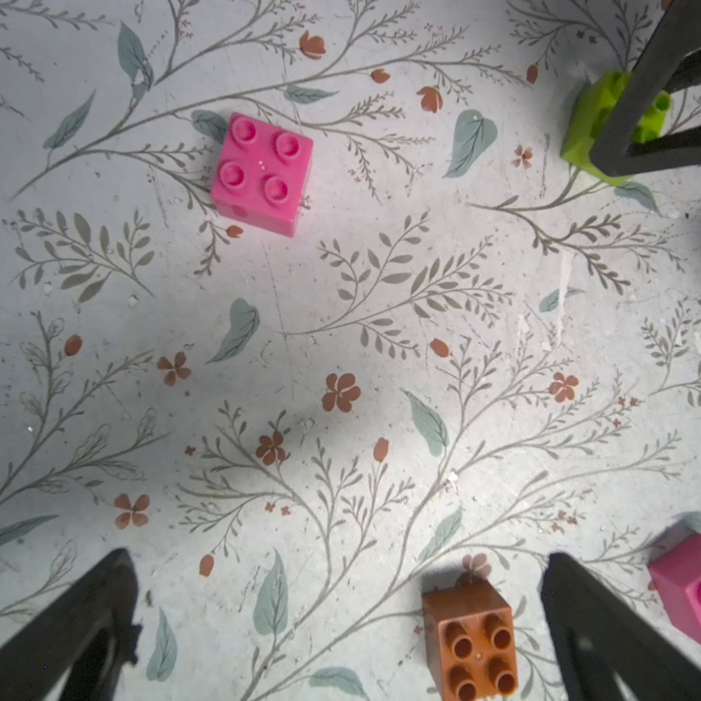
Current distance from fingertips to the orange brick at (471, 638), in inches?
roughly 3.5 in
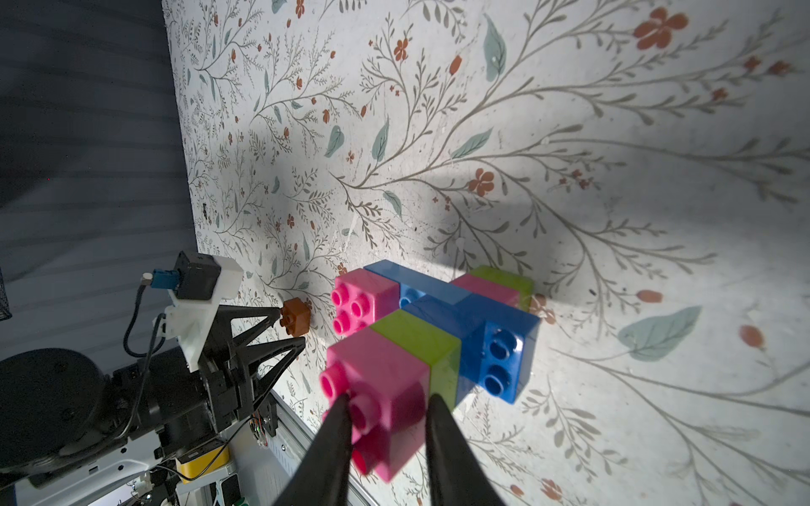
Current distance from fingertips to the pink brick at (386, 372), in inches?
roughly 0.6 in
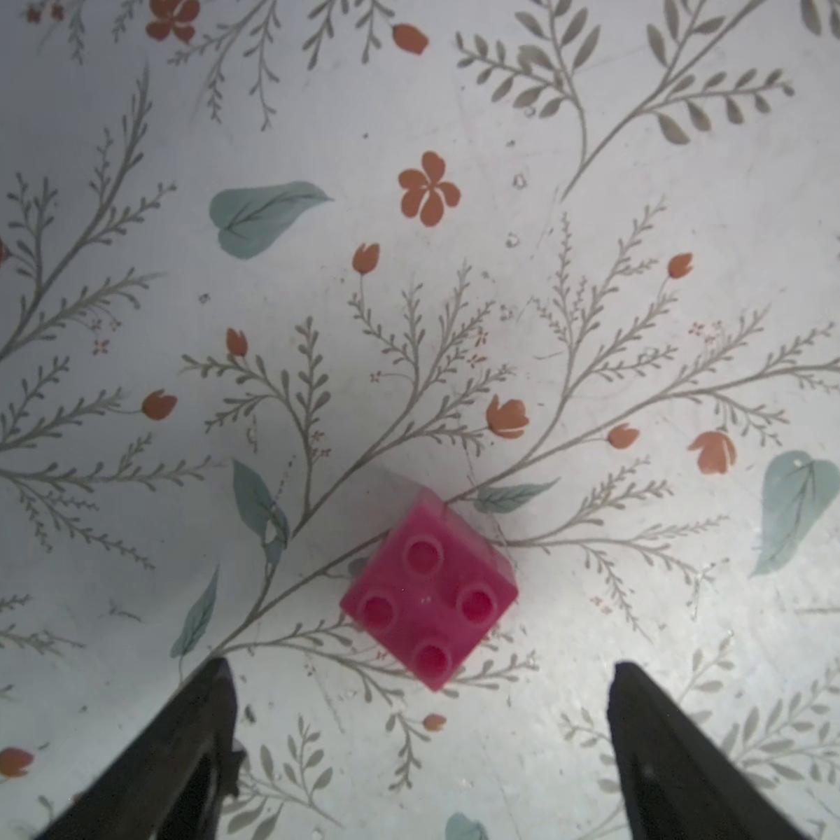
Current distance from fingertips to the pink brick, in inches?
roughly 0.7 in
